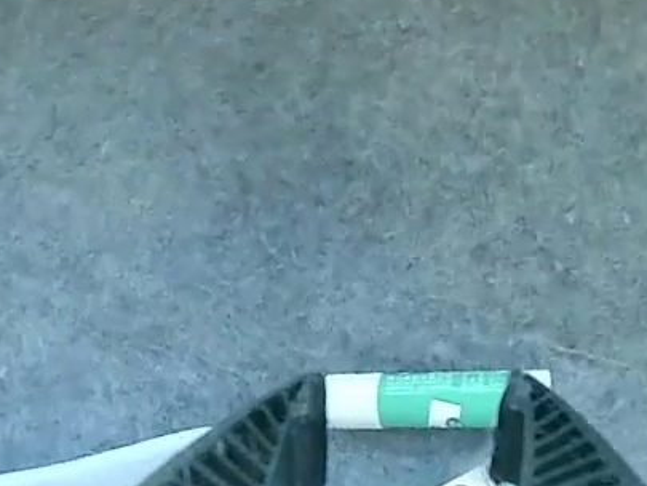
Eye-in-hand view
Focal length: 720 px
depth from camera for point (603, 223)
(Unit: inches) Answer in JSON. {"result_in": 10.4}
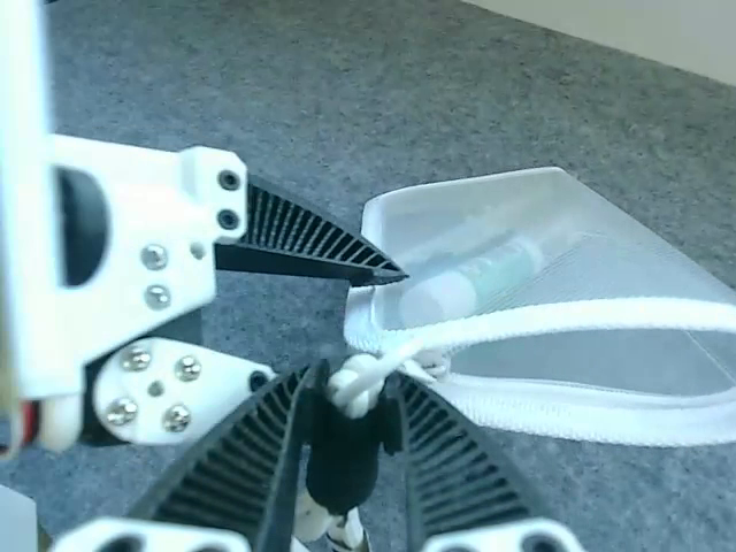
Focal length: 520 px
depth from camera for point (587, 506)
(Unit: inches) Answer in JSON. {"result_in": 8.6}
